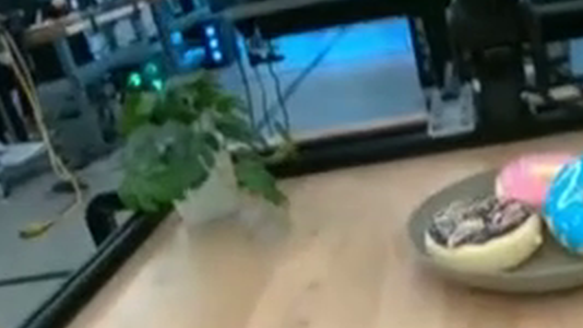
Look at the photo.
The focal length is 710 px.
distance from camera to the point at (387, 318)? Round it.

~18 inches

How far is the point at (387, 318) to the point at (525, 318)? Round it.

~4 inches

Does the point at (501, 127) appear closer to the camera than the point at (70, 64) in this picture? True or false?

true

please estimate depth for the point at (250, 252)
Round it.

~25 inches

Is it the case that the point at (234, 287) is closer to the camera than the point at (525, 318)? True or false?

false

